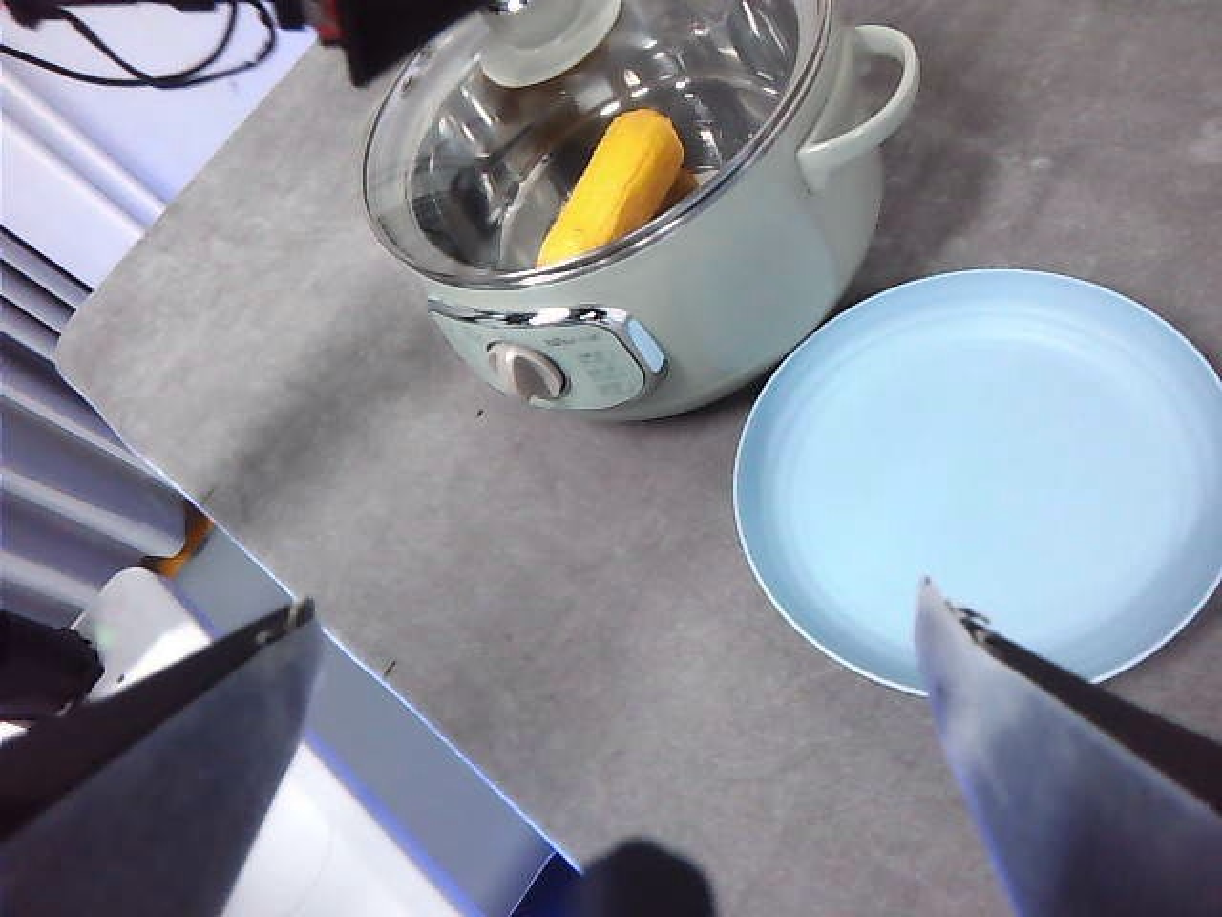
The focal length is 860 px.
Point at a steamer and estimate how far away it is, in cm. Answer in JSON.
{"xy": [745, 287], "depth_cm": 38.1}
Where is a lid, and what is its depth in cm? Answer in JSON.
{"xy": [726, 77], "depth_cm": 47.5}
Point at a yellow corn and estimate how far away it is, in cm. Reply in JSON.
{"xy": [611, 182], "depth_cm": 44.4}
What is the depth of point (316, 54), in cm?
83.2
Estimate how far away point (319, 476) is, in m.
0.555
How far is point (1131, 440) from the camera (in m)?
0.361
